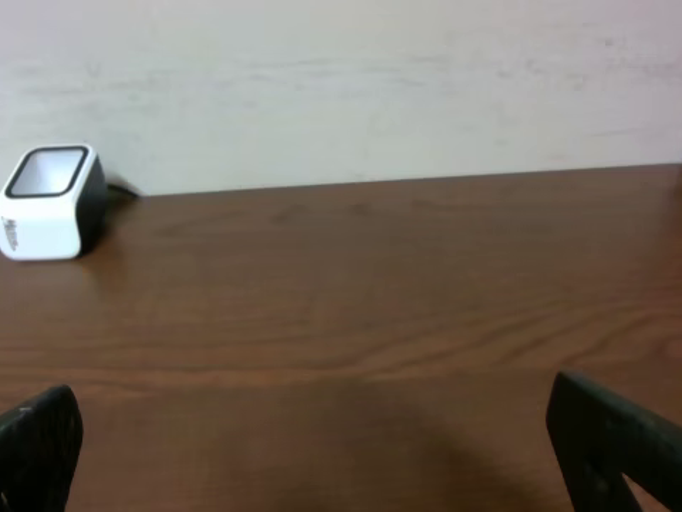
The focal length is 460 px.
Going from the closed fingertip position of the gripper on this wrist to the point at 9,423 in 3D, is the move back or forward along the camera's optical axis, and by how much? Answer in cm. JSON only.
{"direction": "back", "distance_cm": 2.2}

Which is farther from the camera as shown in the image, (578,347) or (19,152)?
(19,152)

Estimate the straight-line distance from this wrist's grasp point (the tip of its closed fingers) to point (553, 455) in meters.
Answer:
0.23

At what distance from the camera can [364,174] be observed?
60.2 cm

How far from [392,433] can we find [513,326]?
0.14 m

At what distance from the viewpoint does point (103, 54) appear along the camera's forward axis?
498 mm

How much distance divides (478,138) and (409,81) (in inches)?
4.59

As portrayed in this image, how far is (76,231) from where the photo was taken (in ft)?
1.44

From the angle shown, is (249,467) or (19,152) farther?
(19,152)

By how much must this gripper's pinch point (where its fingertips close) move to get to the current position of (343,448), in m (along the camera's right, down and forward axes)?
(0.008, 0.079, 0.178)

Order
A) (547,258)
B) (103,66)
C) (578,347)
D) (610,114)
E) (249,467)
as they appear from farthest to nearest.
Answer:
(610,114), (103,66), (547,258), (578,347), (249,467)

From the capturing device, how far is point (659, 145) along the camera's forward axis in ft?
2.05

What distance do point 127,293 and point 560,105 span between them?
0.54 metres

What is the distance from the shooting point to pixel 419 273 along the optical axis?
1.409ft

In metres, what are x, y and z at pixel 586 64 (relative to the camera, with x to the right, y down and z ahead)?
(0.287, -0.225, 0.562)

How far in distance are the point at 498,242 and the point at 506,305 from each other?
0.10 metres

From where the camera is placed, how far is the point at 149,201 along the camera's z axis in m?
0.57

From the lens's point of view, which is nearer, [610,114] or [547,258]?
[547,258]

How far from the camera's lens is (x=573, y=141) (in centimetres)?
60.9

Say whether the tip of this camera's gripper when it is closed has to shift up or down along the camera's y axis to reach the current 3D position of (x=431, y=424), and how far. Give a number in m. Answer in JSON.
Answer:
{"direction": "down", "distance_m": 0.069}

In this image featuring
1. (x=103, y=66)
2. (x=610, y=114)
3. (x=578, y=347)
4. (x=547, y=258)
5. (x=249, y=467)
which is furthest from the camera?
(x=610, y=114)

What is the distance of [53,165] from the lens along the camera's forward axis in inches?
18.52

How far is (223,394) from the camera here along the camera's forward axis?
0.31 metres

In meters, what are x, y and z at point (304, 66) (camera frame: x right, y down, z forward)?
(-0.042, -0.218, 0.527)

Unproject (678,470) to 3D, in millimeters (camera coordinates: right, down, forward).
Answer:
(46, 30, 67)

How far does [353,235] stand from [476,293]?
0.477 ft

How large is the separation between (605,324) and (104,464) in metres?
0.36
